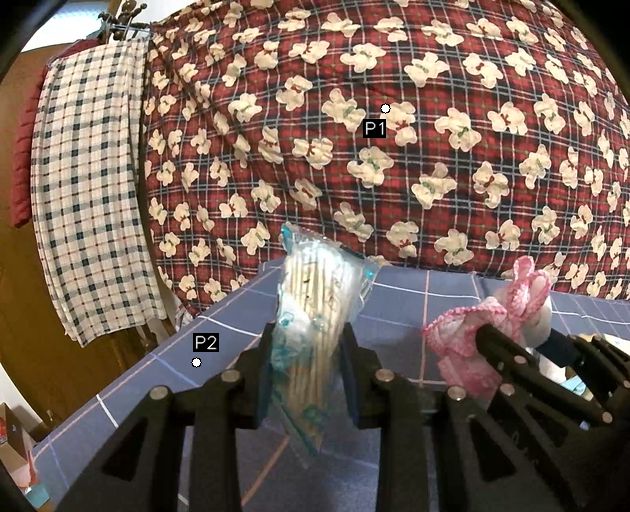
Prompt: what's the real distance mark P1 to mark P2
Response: 44 cm

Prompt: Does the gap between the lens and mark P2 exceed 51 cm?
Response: No

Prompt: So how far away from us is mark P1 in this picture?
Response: 31 cm

